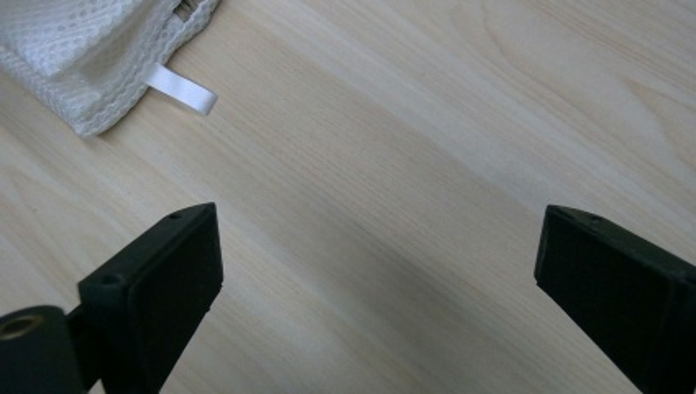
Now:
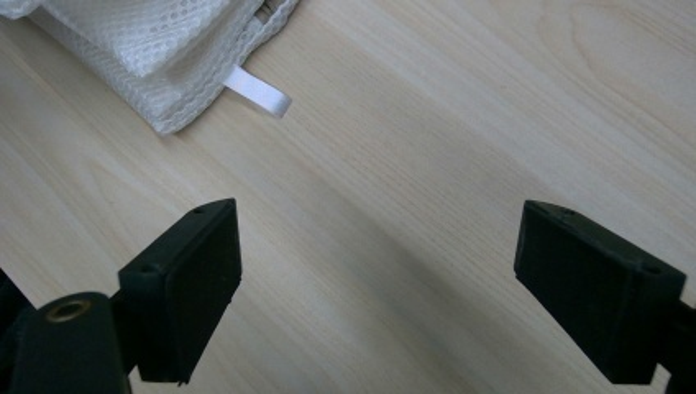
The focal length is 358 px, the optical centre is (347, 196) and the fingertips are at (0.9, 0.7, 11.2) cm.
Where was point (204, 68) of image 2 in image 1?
[124, 68]
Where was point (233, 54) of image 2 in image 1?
[155, 53]
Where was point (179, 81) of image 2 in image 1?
[99, 81]
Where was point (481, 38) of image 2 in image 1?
[399, 28]
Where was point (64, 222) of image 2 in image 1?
out of view
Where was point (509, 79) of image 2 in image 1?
[428, 66]
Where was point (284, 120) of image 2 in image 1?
[211, 117]
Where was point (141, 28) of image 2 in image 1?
[47, 27]
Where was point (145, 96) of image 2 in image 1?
[61, 97]
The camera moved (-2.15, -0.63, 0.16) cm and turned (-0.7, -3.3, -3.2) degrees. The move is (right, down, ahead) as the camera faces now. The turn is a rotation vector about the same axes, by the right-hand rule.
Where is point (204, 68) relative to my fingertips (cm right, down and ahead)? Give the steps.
Same point in image 1: (124, 68)
Lens distortion: small
With the camera's turn undone = (124, 68) rotated by (0.7, 3.3, 3.2) degrees = (158, 56)
Parallax in x = 158 − 204 = -46 px
Pixels from centre = 158 − 347 = -189 px
Depth = (focal length × move right − pixels from centre × move ahead) ÷ parallax = (358 × (-2.15) − (-189) × 0.16) ÷ (-46) = (-769.7 − (-30.24)) ÷ (-46) = -739.46 ÷ (-46) = 16.1 cm
Right of the camera = (x − centre x) × depth ÷ focal length = (204 − 347) × 16.1 ÷ 358 = -6.4 cm
Down from the camera = (y − centre y) × depth ÷ focal length = (68 − 196) × 16.1 ÷ 358 = -5.8 cm
From the fingertips = (right, down, depth) − fingertips = (-6.4, -5.8, 16.1) − (0.9, 0.7, 11.2) = (-7.3, -6.5, 4.9) cm
If I closed now, would that point be between the fingertips? no
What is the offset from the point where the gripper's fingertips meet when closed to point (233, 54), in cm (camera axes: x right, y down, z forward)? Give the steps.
Same point in image 1: (155, 53)
Lens distortion: small
With the camera's turn undone = (155, 53) rotated by (0.7, 3.3, 3.2) degrees = (188, 42)
Parallax in x = 188 − 233 = -45 px
Pixels from centre = 188 − 347 = -159 px
Depth = (focal length × move right − pixels from centre × move ahead) ÷ parallax = (358 × (-2.15) − (-159) × 0.16) ÷ (-45) = (-769.7 − (-25.44)) ÷ (-45) = -744.26 ÷ (-45) = 16.5 cm
Right of the camera = (x − centre x) × depth ÷ focal length = (233 − 347) × 16.5 ÷ 358 = -5.3 cm
Down from the camera = (y − centre y) × depth ÷ focal length = (54 − 196) × 16.5 ÷ 358 = -6.5 cm
From the fingertips = (right, down, depth) − fingertips = (-5.3, -6.5, 16.5) − (0.9, 0.7, 11.2) = (-6.2, -7.2, 5.3) cm
If I closed now, would that point be between the fingertips? no
